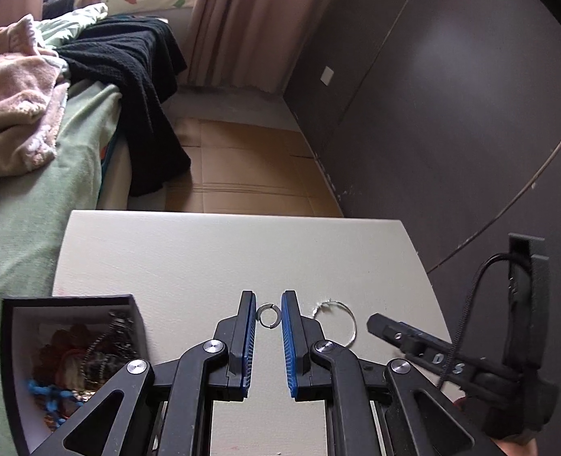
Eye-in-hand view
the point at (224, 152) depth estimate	101.4 centimeters
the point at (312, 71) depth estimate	120.0 centimeters
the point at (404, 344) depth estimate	15.0 centimeters
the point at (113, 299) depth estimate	11.9 centimeters
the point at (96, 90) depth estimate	32.6 centimeters
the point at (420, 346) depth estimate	12.8 centimeters
